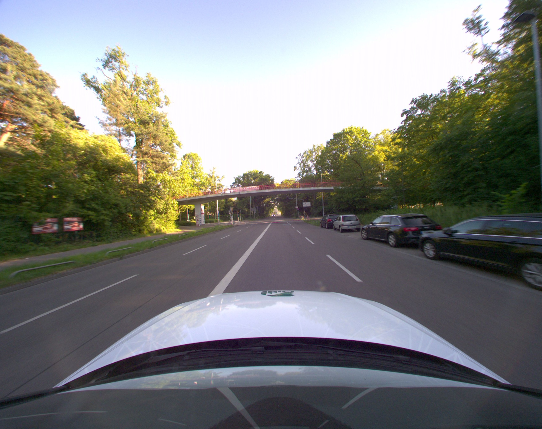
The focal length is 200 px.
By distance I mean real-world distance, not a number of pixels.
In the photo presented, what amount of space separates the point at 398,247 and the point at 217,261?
7790 millimetres

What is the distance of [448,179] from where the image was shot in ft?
42.6

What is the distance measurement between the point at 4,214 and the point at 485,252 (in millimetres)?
20626

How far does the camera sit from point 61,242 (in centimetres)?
1331

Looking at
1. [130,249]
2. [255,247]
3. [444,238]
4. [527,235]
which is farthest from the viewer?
[130,249]

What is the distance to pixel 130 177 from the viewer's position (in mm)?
19343

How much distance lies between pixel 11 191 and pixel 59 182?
203cm

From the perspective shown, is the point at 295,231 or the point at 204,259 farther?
the point at 295,231

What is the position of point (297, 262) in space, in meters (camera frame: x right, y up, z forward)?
(0.69, -1.51, 6.32)

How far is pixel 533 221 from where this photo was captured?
4224 millimetres

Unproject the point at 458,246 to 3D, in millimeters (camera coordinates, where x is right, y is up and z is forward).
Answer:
(5157, -905, 5679)

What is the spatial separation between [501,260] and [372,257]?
2.97m

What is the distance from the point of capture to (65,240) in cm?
1284

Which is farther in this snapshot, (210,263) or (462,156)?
(462,156)

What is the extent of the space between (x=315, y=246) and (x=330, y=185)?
34954mm

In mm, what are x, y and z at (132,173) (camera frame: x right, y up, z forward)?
(-12684, 3473, 18104)

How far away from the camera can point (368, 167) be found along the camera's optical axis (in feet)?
83.4

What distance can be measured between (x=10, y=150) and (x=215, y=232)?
16.0 m

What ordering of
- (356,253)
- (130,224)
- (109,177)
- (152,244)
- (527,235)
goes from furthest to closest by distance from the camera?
(130,224), (109,177), (152,244), (356,253), (527,235)

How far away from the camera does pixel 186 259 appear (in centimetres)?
770

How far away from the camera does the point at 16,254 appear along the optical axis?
9891 millimetres

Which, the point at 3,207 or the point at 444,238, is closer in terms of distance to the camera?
the point at 444,238

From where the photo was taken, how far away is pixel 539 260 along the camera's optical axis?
398 centimetres
